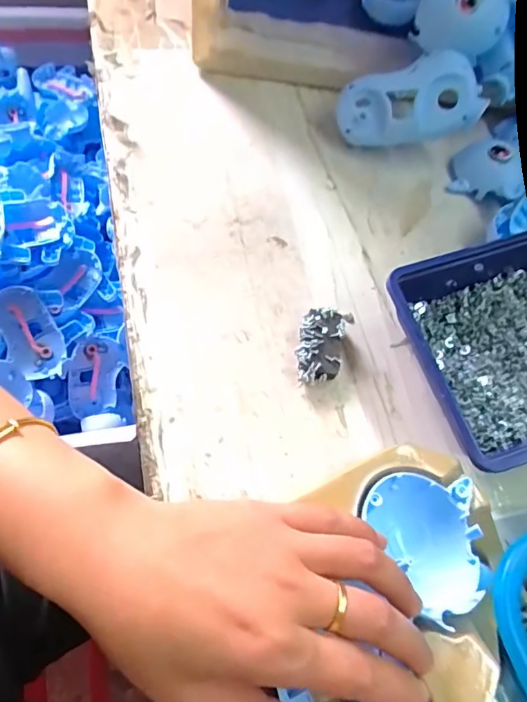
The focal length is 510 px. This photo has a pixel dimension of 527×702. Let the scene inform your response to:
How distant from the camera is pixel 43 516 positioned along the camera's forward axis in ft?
0.677

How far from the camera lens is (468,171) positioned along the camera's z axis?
0.448 meters

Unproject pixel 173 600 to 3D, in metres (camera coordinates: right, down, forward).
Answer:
(-0.034, 0.094, 0.190)

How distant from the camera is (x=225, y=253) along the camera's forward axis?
0.390m

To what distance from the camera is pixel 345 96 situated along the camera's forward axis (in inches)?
17.28

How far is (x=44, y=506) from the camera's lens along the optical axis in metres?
0.209

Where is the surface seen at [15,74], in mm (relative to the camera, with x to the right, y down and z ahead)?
(-445, -495, 907)

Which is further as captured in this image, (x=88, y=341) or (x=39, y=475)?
(x=88, y=341)

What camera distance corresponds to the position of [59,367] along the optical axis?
2.165ft

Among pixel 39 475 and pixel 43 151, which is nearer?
pixel 39 475

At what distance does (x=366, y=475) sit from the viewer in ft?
0.908

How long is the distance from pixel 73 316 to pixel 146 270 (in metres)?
0.367

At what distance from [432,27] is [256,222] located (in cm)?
21.3

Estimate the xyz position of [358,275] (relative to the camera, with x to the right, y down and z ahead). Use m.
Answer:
(0.076, -0.060, 0.403)

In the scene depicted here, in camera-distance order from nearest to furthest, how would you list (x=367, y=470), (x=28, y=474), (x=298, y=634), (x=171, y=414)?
(x=298, y=634)
(x=28, y=474)
(x=367, y=470)
(x=171, y=414)

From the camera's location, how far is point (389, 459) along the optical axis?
283mm

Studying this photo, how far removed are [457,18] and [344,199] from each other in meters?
0.160

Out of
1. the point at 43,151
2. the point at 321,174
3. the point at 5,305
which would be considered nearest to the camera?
the point at 321,174

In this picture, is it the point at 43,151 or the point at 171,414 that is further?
the point at 43,151

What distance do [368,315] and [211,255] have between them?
0.423 ft

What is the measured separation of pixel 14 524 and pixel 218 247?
25.0 cm

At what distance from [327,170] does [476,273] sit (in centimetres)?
15.9

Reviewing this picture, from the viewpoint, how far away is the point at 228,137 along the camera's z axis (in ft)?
1.466
